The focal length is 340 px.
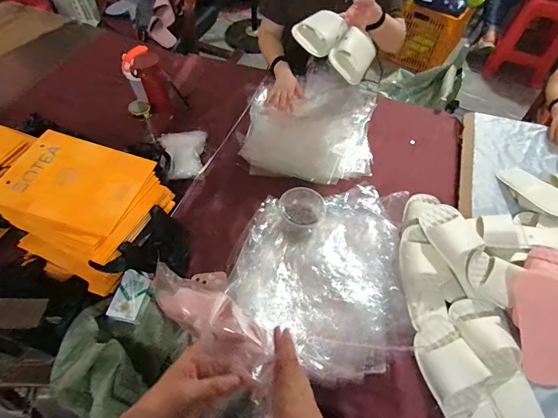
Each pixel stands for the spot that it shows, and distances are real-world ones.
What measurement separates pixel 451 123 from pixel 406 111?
149 millimetres

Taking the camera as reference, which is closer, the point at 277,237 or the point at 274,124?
the point at 277,237

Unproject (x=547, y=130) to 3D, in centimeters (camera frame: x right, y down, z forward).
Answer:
(83.3, -24.3, 104.5)

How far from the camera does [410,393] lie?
68.4 centimetres

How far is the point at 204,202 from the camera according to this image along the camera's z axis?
0.93 m

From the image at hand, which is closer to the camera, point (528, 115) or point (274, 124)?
point (274, 124)

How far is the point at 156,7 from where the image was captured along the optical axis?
1.66 meters

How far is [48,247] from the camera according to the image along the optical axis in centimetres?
73.8

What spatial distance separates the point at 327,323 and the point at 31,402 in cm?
94.6

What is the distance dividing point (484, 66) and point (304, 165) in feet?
5.54

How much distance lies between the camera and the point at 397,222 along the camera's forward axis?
33.45 inches

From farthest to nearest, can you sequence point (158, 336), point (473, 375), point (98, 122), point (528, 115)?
1. point (528, 115)
2. point (98, 122)
3. point (158, 336)
4. point (473, 375)

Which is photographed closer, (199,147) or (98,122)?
(199,147)

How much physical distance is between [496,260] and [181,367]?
2.369ft

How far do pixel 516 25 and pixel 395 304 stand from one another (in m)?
2.00

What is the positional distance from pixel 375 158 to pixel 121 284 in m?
0.75

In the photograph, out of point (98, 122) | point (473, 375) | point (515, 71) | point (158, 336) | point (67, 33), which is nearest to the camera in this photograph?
point (473, 375)

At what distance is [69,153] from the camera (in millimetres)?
768

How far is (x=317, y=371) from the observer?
0.66m

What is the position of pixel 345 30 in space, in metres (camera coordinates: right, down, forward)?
(0.170, -0.456, 0.875)

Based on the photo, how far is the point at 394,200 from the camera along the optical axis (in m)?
0.84

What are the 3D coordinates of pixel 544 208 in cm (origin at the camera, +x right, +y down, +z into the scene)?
(67.7, -0.1, 85.8)

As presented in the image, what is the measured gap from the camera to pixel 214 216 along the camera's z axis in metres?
0.92
